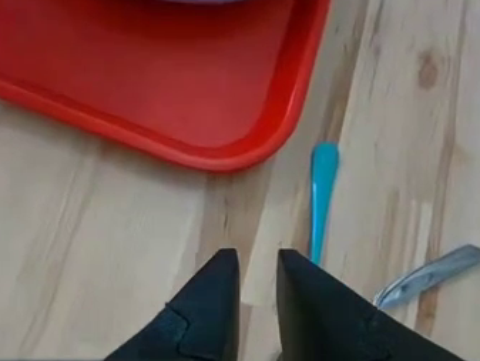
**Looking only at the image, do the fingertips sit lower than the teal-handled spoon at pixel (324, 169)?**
Yes.

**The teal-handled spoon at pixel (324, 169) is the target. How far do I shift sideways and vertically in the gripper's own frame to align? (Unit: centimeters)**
In gripper coordinates, pointing the fingers straight at the teal-handled spoon at pixel (324, 169) calls for a shift of 6.3 centimeters to the right and 4.1 centimeters down.

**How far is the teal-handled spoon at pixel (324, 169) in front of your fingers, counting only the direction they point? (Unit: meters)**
0.221 meters in the pointing direction.

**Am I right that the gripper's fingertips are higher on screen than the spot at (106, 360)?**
Yes.

